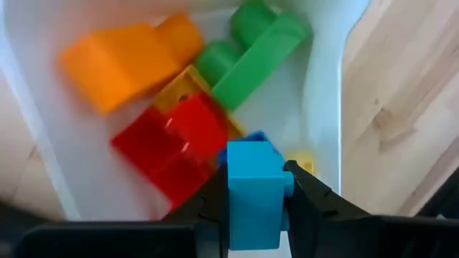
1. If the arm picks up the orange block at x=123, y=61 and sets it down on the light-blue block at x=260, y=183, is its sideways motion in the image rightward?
yes
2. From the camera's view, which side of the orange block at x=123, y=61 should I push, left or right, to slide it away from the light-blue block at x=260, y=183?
right
